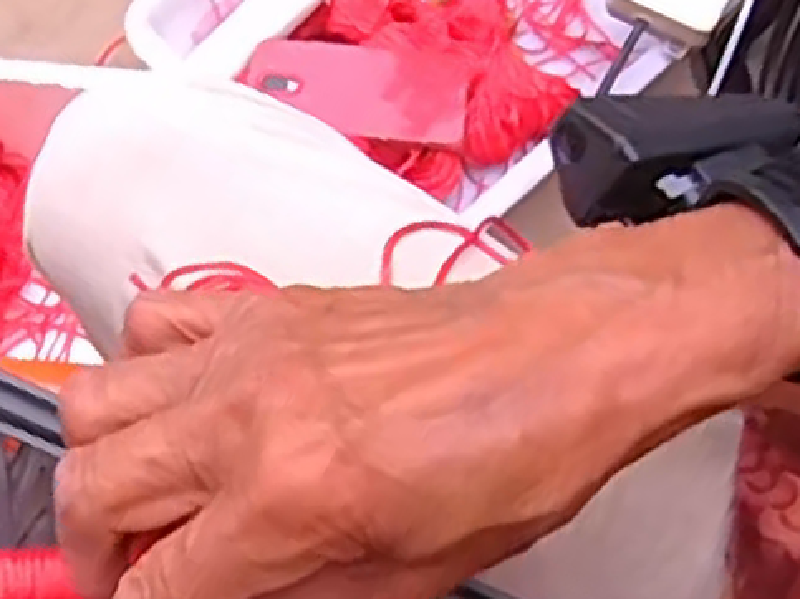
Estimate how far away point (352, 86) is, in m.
0.89
